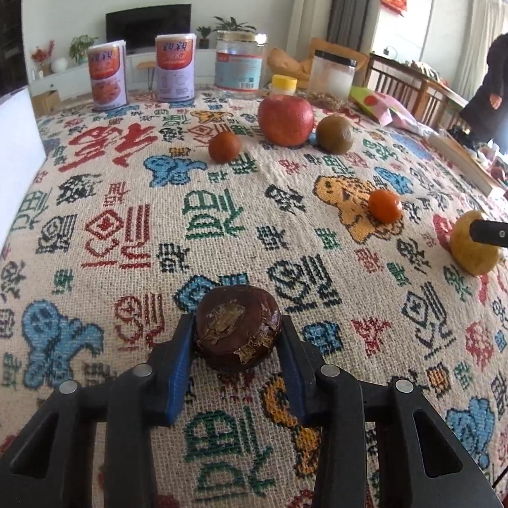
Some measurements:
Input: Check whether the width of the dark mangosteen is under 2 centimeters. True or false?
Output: False
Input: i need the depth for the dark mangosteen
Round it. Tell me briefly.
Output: About 10 centimeters.
